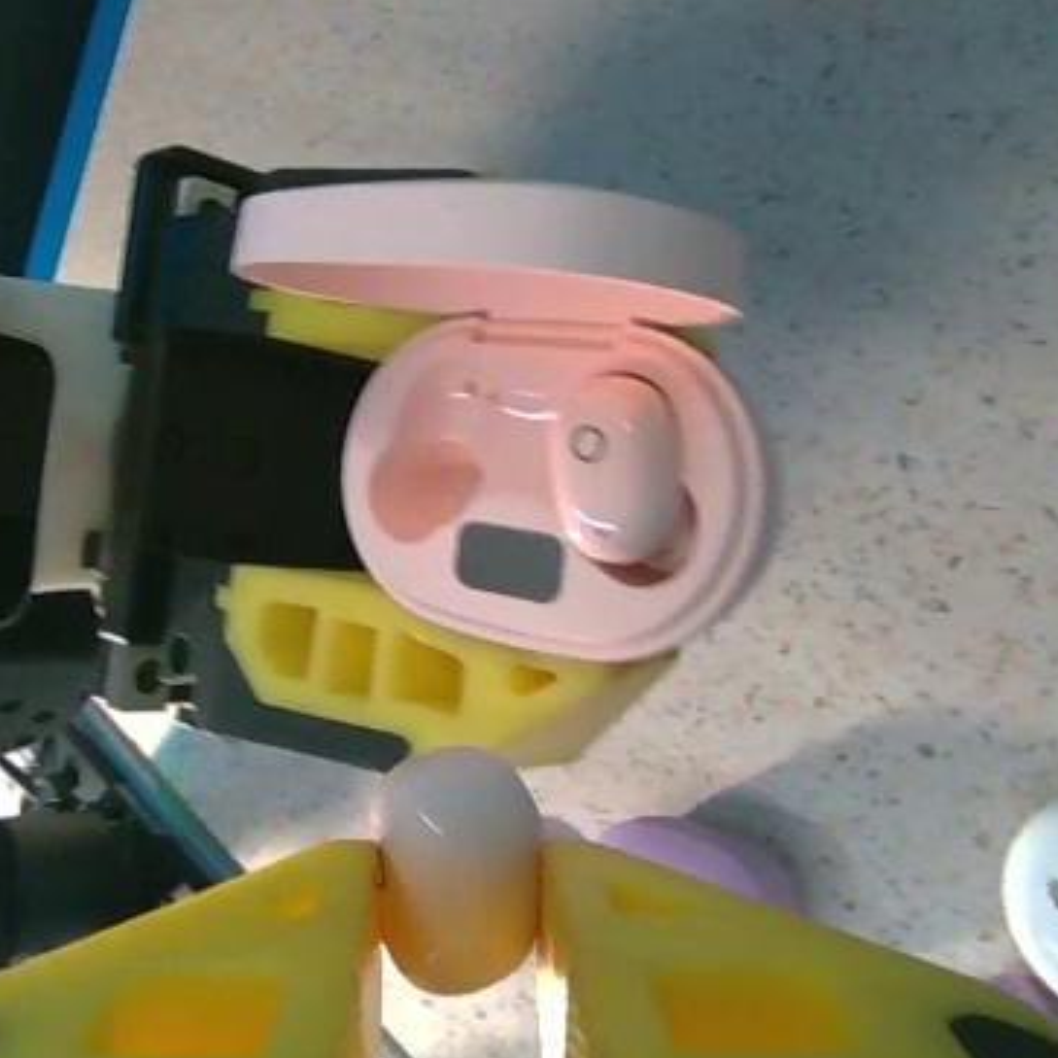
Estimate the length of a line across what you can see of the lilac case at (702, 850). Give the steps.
Actual span ≈ 5.0 cm
Endpoints: (620, 822), (798, 884)
Apparent span = √((798 − 620)² + (884 − 822)²) = 188 px
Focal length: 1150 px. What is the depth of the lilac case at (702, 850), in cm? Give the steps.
Distance from the camera = focal length × actual span ÷ apparent span = 1150 × 5.0 ÷ 188 = 30.6 cm
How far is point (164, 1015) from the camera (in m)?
0.072
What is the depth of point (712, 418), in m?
0.127
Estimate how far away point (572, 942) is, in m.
0.072
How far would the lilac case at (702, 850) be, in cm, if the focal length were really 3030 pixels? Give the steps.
Distance from the camera = focal length × actual span ÷ apparent span = 3030 × 5.0 ÷ 188 = 80.6 cm
